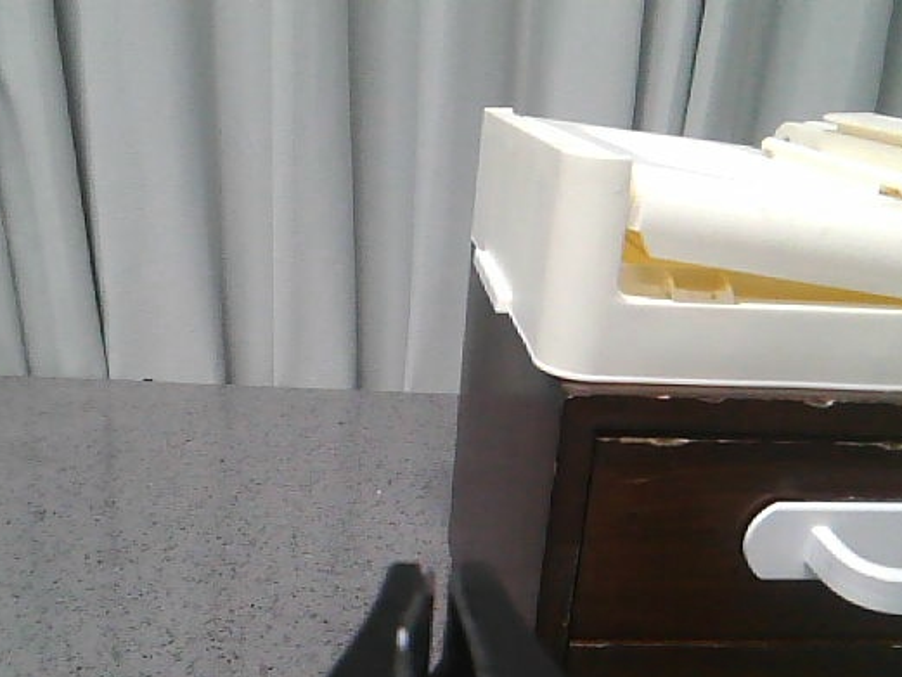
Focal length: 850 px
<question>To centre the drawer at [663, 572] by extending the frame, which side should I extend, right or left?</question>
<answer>right</answer>
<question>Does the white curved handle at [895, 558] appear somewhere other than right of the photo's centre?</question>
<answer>no</answer>
